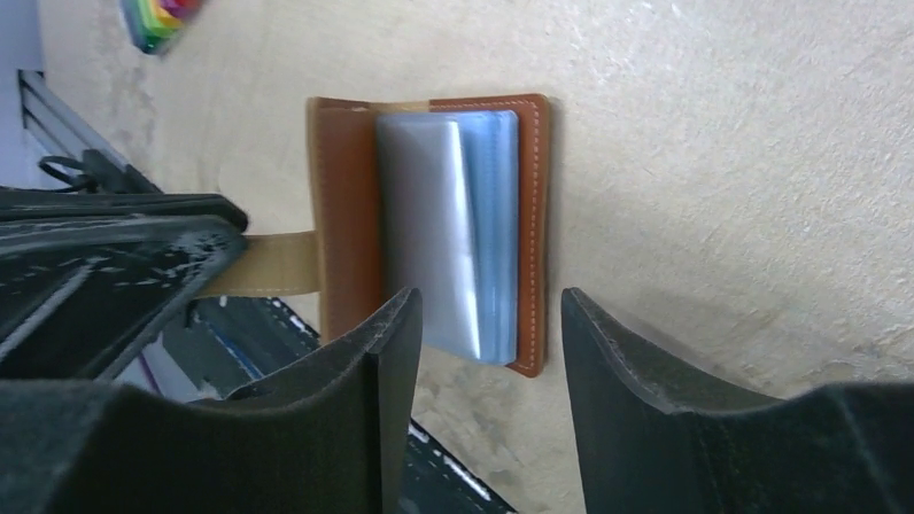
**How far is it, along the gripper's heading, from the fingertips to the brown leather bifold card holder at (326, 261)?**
2.1 cm

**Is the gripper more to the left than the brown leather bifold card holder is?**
nope

